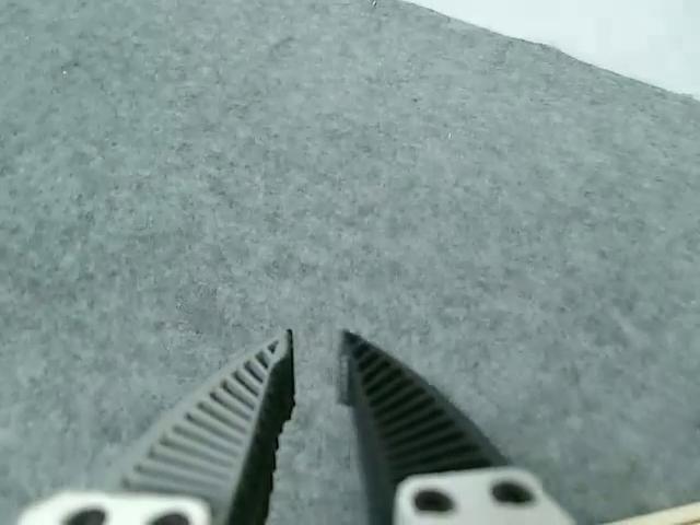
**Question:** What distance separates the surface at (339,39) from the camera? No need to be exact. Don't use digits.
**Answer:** thirty-five centimetres

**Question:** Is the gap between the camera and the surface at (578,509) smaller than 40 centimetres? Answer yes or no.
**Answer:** yes

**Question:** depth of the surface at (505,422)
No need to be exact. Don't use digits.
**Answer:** twenty centimetres

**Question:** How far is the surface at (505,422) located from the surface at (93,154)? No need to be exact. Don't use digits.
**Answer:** twenty-five centimetres

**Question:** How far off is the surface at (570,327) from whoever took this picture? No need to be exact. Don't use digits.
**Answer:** twenty-three centimetres

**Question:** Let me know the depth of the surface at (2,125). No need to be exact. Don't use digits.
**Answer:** twenty-eight centimetres

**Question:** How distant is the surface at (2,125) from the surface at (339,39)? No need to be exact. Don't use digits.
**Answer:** twenty-two centimetres

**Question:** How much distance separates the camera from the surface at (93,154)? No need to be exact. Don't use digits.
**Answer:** twenty-seven centimetres

